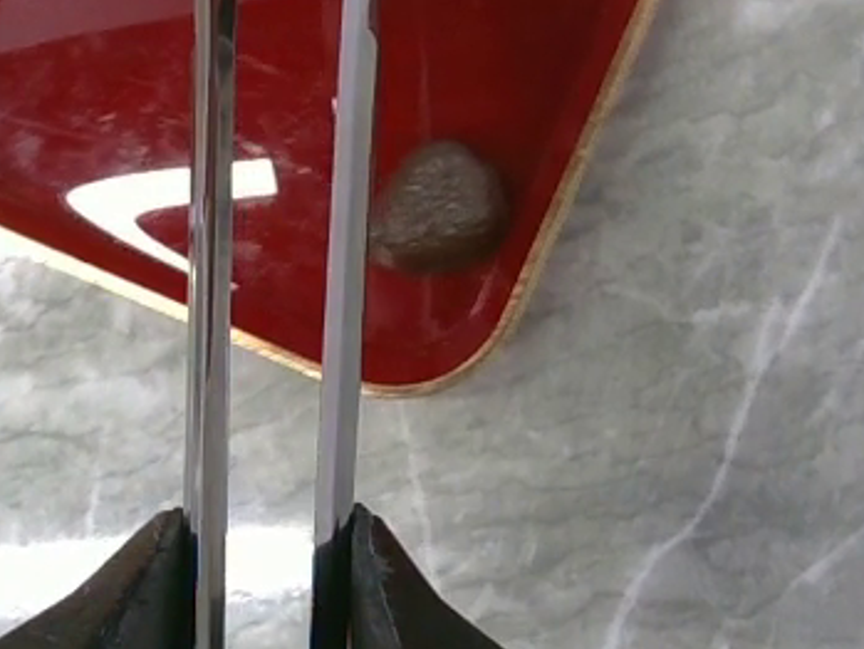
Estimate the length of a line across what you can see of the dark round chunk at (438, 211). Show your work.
True size: about 3.0 cm
Opposite edges: (438, 142), (438, 273)
Size in the image = 273 - 142 = 131 px
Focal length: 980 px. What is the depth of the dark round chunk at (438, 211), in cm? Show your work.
Depth = focal length * true size / size in the image = 980 * 3.0 / 131 = 22.4 cm
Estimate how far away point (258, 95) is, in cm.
24.3
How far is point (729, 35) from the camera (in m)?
0.222
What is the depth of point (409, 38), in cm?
23.5
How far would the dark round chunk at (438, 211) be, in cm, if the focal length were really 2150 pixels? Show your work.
Depth = focal length * true size / size in the image = 2150 * 3.0 / 131 = 49.2 cm
